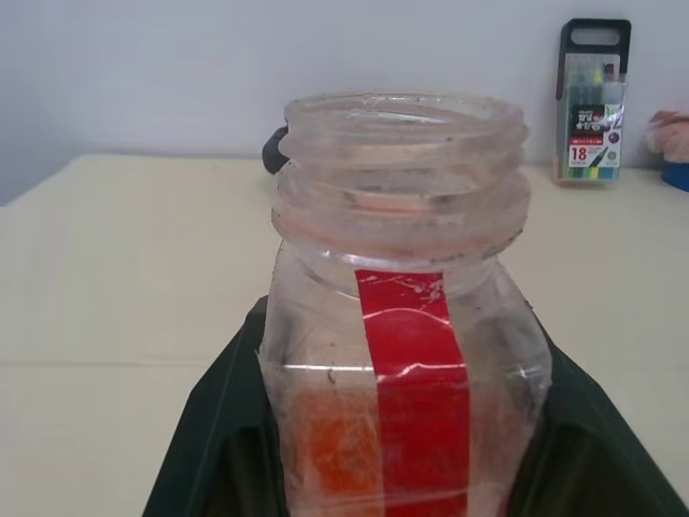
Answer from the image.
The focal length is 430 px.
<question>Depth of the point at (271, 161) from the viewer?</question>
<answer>45.3cm, roughly.</answer>
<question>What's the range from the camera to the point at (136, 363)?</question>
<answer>The depth is 25.3cm.</answer>
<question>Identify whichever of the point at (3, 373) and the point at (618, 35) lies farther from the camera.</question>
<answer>It would be the point at (618, 35).</answer>
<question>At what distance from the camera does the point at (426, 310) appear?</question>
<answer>It's about 6.6cm away.</answer>
